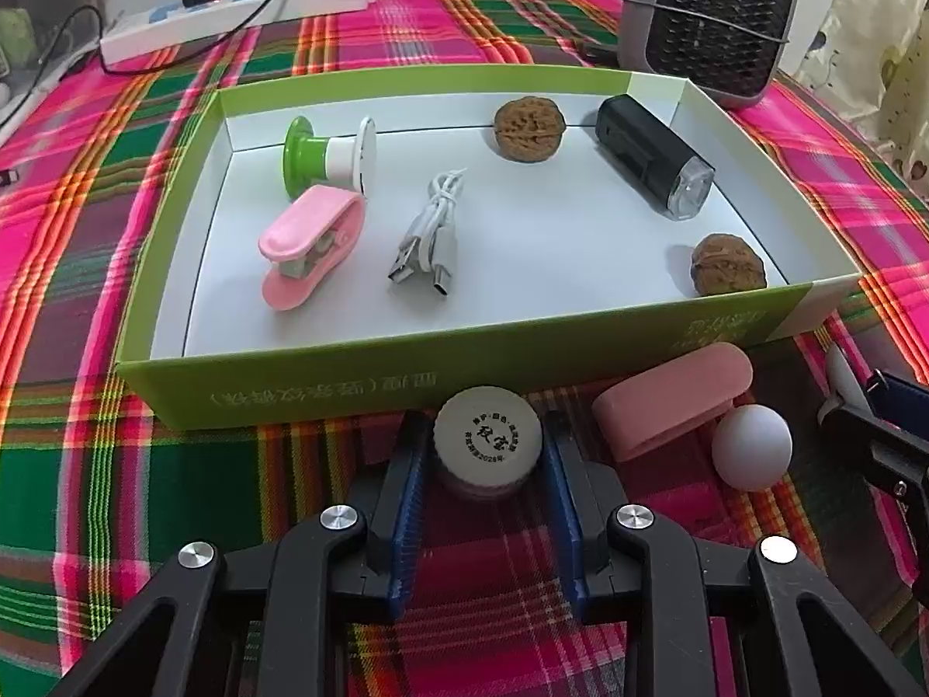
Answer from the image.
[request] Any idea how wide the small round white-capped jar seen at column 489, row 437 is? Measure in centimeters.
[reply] I'd estimate 3 cm.
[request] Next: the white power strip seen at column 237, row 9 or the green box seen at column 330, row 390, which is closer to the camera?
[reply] That's the green box.
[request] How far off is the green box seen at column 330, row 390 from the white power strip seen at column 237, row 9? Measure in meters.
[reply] roughly 0.37 m
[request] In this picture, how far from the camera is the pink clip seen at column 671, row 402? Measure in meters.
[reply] About 0.12 m from the camera.
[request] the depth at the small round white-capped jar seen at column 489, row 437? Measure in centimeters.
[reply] 11 cm from the camera.
